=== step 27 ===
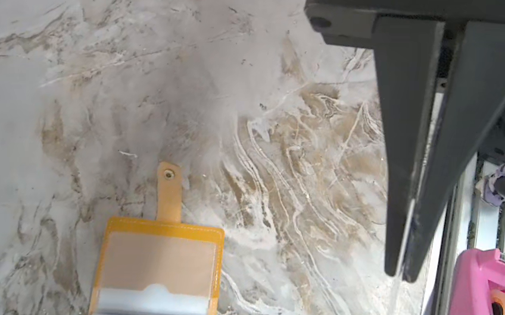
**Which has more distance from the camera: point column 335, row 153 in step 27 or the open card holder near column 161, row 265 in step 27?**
point column 335, row 153 in step 27

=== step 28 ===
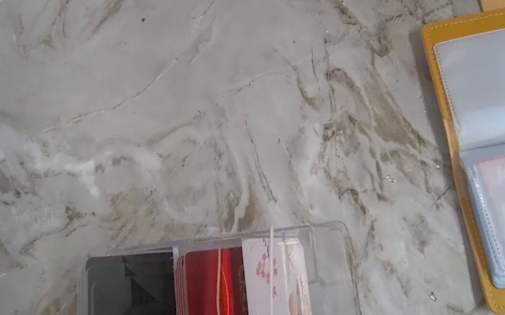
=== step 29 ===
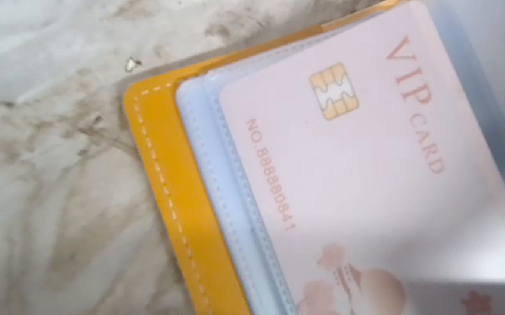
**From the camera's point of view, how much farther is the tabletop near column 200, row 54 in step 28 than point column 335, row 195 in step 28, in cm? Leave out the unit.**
3.9

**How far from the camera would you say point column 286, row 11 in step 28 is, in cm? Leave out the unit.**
27.2

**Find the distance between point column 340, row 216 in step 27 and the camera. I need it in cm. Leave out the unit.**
39.2

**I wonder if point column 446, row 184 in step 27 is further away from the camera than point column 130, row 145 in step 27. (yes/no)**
No

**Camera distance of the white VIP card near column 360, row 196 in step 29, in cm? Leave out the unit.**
9.1

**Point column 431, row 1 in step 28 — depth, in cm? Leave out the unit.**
25.2

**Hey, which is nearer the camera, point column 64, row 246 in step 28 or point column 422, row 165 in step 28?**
point column 422, row 165 in step 28

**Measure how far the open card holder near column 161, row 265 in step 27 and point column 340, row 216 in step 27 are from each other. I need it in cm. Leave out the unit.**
17.2

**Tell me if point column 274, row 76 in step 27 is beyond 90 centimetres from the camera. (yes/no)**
No

